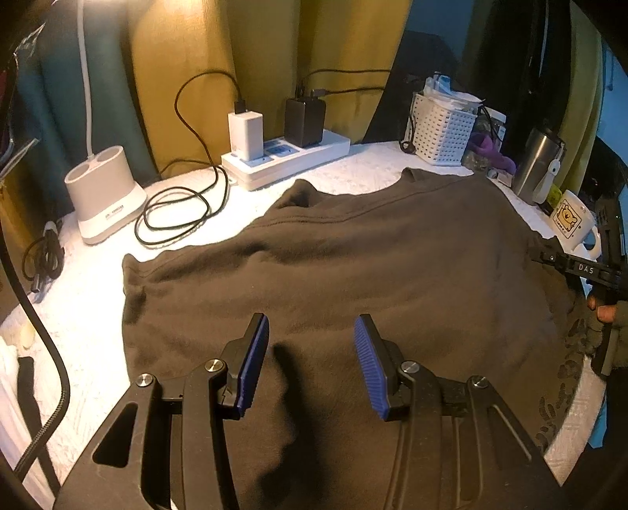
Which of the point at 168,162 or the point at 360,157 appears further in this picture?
the point at 360,157

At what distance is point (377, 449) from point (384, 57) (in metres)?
0.436

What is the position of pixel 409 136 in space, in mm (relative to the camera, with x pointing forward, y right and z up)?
(393, 185, 233)

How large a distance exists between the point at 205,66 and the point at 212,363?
290mm

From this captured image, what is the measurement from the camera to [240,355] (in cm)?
8.4

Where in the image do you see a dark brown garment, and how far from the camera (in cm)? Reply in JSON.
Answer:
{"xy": [373, 266], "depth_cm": 19.7}

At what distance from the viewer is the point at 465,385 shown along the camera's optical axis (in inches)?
2.54

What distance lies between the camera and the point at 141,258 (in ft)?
0.614

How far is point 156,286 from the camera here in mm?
165

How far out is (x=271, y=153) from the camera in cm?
28.9

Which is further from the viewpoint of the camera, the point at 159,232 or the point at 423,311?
the point at 159,232

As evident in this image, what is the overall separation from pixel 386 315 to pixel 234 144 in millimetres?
266

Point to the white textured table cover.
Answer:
(98, 314)

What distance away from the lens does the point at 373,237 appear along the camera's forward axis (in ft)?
0.724

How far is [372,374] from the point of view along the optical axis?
0.081m

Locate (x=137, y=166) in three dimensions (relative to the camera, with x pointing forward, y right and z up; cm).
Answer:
(24.8, -24.5, 12.6)

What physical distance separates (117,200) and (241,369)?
295mm

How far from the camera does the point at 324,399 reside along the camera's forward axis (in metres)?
0.113

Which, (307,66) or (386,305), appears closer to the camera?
(386,305)
